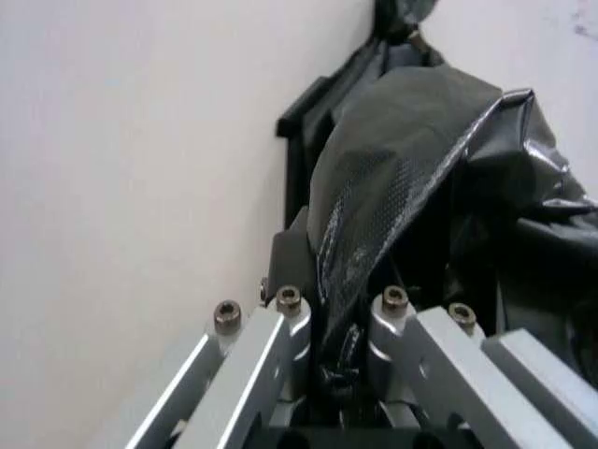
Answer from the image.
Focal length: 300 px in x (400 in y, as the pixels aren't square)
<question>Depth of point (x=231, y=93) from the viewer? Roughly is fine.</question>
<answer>I'd say 36 cm.</answer>
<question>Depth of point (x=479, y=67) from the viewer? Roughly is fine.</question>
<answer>I'd say 53 cm.</answer>
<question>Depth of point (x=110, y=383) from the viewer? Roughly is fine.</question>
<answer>I'd say 35 cm.</answer>
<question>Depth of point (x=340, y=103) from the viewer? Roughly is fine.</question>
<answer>I'd say 36 cm.</answer>
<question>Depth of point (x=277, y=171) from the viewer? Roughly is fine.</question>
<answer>I'd say 40 cm.</answer>
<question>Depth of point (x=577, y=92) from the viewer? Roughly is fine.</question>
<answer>I'd say 67 cm.</answer>
